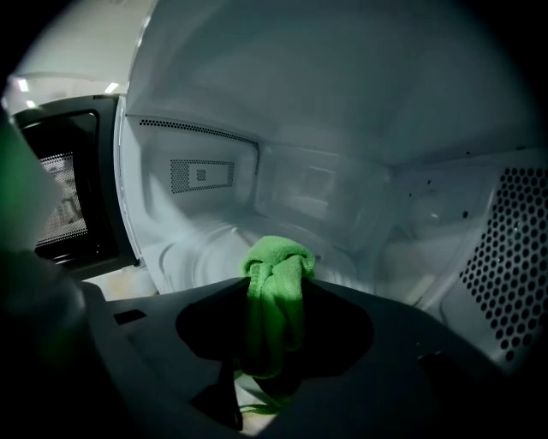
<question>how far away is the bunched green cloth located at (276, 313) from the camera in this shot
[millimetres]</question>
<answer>Approximately 76 millimetres.</answer>
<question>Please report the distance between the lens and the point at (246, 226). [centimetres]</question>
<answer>Approximately 25.7 centimetres.</answer>
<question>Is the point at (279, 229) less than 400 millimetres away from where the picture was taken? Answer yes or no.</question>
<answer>Yes.</answer>
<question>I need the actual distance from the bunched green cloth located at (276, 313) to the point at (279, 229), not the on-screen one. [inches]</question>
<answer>Approximately 8.3 inches.</answer>
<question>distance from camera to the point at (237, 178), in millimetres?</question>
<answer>Approximately 294 millimetres.</answer>
